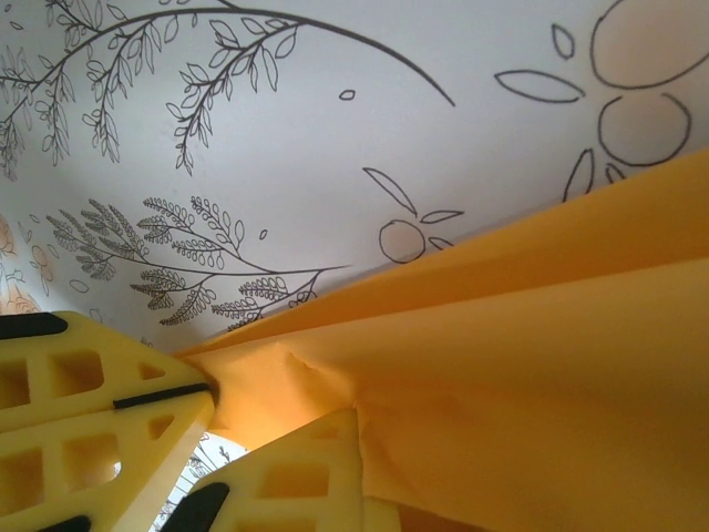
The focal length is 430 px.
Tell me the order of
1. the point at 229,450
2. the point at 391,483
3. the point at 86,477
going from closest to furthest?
the point at 391,483, the point at 86,477, the point at 229,450

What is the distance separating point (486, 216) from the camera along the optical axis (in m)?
0.065

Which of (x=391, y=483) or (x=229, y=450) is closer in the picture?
(x=391, y=483)

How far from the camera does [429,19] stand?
0.198ft

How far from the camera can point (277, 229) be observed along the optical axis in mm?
88

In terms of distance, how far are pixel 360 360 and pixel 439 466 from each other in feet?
0.074

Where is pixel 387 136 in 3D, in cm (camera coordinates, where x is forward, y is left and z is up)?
(6.9, -0.5, 2.1)

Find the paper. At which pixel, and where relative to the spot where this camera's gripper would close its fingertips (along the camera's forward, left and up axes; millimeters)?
(532,376), offset (-29, -25, 19)

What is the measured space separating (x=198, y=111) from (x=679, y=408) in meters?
0.096

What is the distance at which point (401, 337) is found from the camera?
0.074m

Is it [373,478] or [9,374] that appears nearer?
[373,478]

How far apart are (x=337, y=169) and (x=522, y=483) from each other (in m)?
0.057

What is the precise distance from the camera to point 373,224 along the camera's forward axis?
76 mm

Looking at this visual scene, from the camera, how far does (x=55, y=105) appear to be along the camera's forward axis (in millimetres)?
114

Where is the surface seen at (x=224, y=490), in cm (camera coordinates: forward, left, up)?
(6.0, 1.9, -3.2)

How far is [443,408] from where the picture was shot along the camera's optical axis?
0.076m

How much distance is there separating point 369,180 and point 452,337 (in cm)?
2.9

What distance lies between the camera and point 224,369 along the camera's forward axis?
0.345ft
